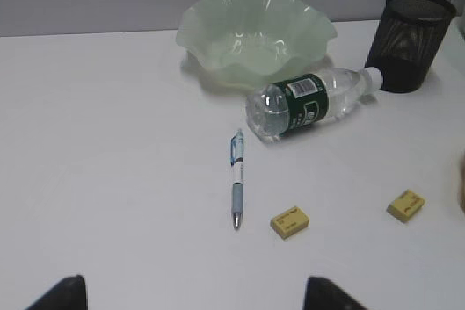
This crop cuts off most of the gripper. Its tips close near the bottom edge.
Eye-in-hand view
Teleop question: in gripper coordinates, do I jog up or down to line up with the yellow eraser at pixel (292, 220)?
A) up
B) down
B) down
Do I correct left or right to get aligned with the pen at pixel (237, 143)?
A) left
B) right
B) right
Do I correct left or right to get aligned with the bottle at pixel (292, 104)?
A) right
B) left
A) right
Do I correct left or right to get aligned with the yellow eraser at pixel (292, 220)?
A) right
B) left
A) right
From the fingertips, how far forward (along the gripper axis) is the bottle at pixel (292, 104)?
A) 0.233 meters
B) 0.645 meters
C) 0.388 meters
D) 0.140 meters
C) 0.388 meters
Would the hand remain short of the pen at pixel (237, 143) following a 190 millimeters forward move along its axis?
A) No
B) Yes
B) Yes
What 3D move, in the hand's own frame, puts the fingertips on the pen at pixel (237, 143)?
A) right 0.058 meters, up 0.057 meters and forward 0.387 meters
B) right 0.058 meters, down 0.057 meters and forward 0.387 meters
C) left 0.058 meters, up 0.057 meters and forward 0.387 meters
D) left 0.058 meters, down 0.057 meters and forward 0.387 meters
B) right 0.058 meters, down 0.057 meters and forward 0.387 meters
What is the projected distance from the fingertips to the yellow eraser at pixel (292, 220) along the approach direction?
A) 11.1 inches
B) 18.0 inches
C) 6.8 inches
A) 11.1 inches
